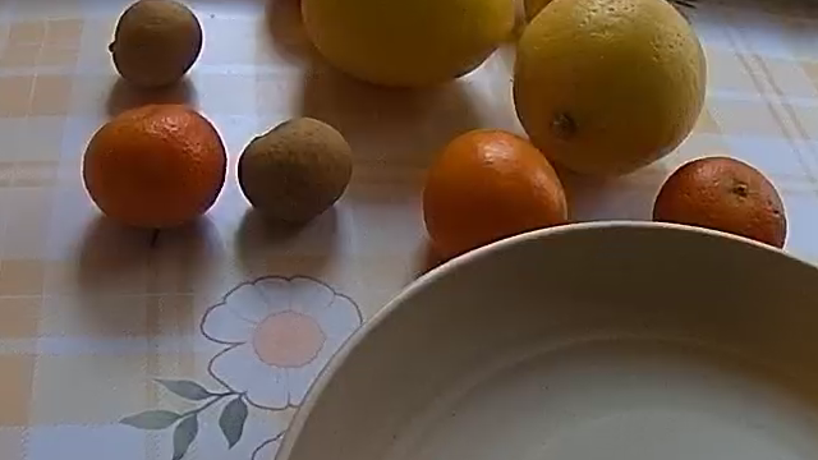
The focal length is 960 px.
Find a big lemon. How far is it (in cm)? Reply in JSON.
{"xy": [407, 4], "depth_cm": 25.7}
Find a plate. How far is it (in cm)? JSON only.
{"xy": [684, 390], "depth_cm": 23.1}
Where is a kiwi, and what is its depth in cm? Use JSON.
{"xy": [300, 165], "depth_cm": 23.4}
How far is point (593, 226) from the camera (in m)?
0.227
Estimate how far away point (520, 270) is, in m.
0.220
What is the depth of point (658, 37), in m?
0.248
